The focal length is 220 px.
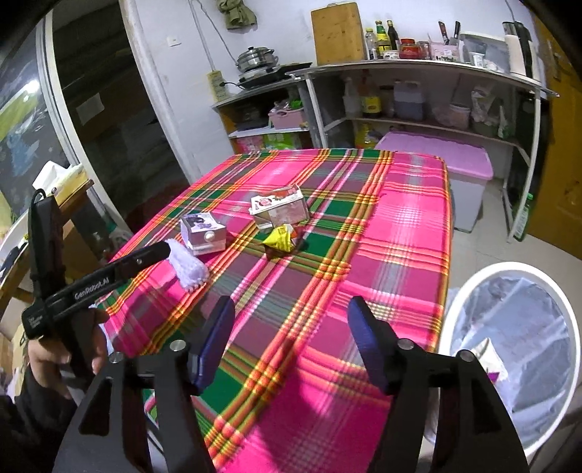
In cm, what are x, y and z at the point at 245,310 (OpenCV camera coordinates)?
(-4.6, 6.8, 22.4)

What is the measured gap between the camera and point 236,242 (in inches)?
12.42

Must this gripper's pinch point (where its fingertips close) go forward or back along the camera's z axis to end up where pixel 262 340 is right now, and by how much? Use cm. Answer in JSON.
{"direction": "forward", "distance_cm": 6.4}

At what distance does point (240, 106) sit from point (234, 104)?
5.0 centimetres

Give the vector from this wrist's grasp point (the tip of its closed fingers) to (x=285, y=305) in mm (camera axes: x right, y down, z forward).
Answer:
(-5, 23, 88)

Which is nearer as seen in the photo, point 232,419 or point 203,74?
point 232,419

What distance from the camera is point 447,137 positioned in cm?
82.6

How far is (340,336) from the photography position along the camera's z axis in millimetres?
177

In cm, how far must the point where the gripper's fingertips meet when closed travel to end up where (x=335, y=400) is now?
8.8

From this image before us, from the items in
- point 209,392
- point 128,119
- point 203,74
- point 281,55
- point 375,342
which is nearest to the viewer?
point 375,342

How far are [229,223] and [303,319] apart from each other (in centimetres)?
22.3

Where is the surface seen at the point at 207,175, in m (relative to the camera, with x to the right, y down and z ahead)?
(-0.238, -0.200, 0.593)

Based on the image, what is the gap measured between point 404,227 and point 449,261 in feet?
0.23

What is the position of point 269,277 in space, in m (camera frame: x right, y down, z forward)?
(-0.023, 0.037, 0.250)

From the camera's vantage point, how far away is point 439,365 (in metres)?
0.06

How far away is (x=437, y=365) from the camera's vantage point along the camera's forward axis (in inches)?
2.43

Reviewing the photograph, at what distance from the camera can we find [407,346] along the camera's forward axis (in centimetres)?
7.0

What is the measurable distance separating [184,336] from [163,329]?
0.04 m

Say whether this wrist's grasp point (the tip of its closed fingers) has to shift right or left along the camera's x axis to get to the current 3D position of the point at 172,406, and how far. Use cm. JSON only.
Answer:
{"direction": "left", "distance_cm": 3.4}

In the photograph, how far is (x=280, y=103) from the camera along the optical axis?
104.5 cm

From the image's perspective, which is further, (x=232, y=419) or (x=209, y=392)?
(x=209, y=392)

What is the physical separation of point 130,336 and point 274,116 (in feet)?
3.80

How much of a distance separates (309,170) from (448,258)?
1.017 feet

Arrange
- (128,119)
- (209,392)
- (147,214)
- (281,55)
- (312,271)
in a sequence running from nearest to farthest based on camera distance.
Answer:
1. (209,392)
2. (312,271)
3. (281,55)
4. (147,214)
5. (128,119)

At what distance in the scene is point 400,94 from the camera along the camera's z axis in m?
0.83

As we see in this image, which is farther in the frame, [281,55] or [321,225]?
[281,55]

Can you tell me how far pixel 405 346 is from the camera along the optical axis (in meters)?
0.07
